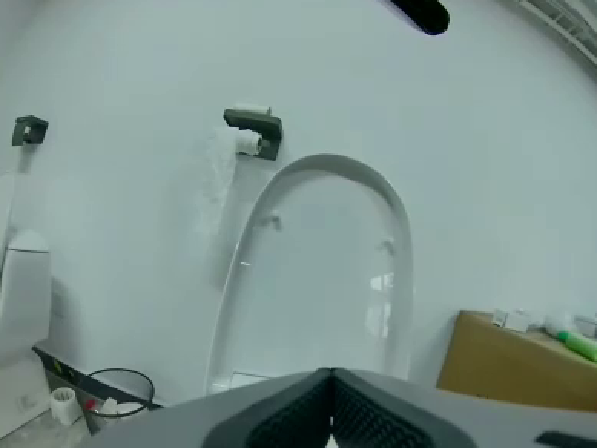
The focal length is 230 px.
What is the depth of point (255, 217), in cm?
43.7
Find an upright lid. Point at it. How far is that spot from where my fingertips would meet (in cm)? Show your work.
Where the fingertips would meet: pixel (342, 360), depth ≈ 11.0 cm
Upright lid: pixel (327, 258), depth ≈ 48.1 cm
Forward = object depth - fingertip depth = 48.1 - 11.0 = 37.1 cm
Right of the fingertips ≈ -0.6 cm
Down from the fingertips ≈ -4.4 cm
Total distance = √(forward² + right² + down²) = √(37.1² + (-0.6)² + (-4.4)²) = 37.4 cm
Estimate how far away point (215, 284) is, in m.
0.658
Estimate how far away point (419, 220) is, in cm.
71.9
